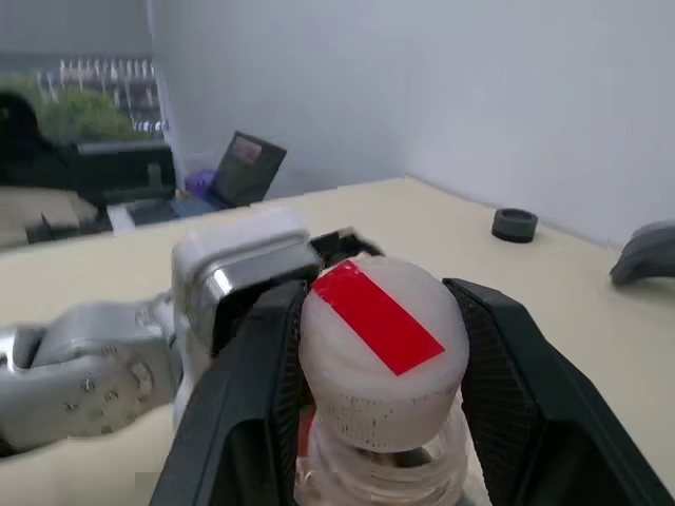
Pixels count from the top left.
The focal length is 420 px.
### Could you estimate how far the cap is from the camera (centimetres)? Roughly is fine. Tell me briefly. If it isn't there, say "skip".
Depth: 8 centimetres.

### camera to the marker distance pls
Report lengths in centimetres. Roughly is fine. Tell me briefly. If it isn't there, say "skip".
skip

